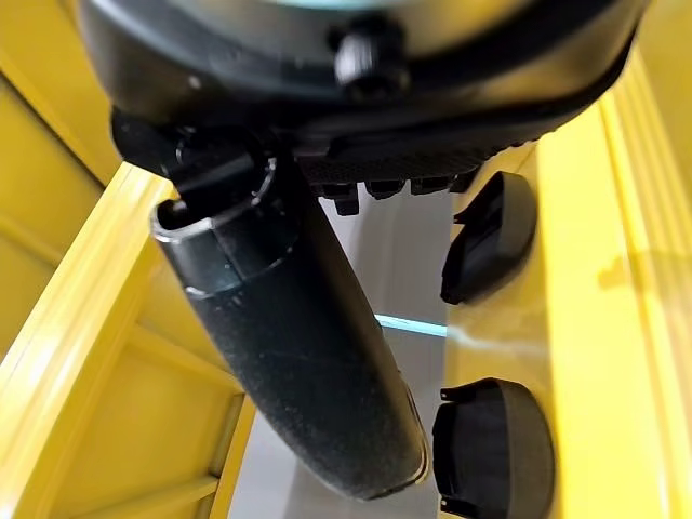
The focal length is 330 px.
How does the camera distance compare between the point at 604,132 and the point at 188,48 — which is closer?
the point at 188,48

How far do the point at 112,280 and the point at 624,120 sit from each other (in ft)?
1.356

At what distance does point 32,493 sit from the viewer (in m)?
0.167

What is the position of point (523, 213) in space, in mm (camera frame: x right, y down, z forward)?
(196, -62, 358)

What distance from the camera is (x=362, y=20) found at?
0.042m

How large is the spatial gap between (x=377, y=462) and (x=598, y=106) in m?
0.363

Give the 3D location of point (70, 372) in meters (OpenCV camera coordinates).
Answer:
(-0.162, 0.061, 0.190)

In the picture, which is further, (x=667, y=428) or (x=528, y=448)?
(x=528, y=448)

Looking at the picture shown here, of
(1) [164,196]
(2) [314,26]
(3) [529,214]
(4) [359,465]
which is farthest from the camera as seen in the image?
(3) [529,214]

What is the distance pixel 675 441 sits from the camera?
0.575 ft

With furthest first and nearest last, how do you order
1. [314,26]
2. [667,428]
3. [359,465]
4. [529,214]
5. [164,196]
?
[529,214] > [164,196] > [667,428] > [359,465] > [314,26]

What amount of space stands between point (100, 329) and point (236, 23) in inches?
8.80

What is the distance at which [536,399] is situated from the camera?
0.986 ft

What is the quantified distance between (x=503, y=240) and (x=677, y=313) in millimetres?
167

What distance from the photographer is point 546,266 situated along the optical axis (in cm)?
32.5

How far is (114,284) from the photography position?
0.707ft

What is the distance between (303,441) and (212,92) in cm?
6.3

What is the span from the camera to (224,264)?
50 millimetres

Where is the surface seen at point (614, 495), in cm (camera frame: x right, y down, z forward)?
(17.2, 14.5, 20.4)

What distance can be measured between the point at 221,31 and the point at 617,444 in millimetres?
295

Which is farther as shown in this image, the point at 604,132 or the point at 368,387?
the point at 604,132

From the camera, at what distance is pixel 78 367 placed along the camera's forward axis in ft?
0.629

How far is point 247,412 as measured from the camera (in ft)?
1.690
